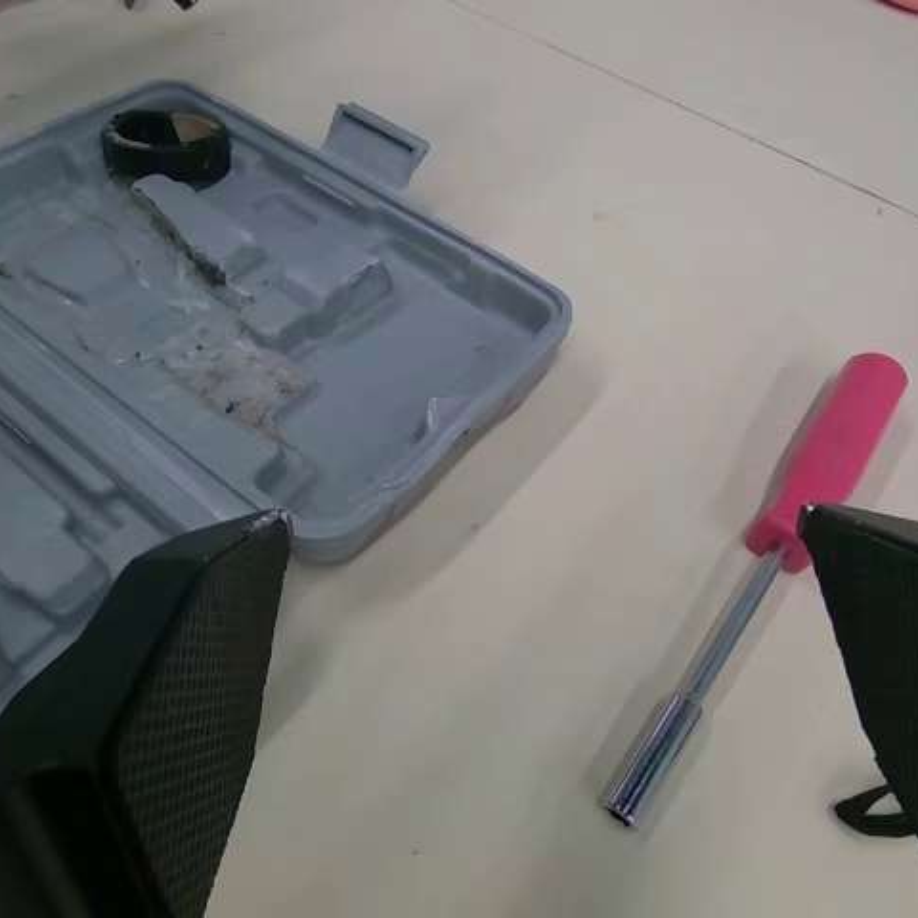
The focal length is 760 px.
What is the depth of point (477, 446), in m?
0.232
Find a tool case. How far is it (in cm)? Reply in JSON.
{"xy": [77, 402], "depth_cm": 20.6}
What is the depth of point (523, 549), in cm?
21.2
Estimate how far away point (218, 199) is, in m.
0.277
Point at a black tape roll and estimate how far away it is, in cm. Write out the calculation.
Location: (146, 142)
Opposite edges: (101, 141), (229, 150)
Apparent span = sqrt((229 - 101)^2 + (150 - 141)^2) = 128 px
Actual span ≈ 4.5 cm
Depth = focal length * actual span / apparent span = 760 * 4.5 / 128 = 26.7 cm
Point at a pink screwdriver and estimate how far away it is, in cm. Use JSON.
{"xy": [834, 454], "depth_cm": 22.6}
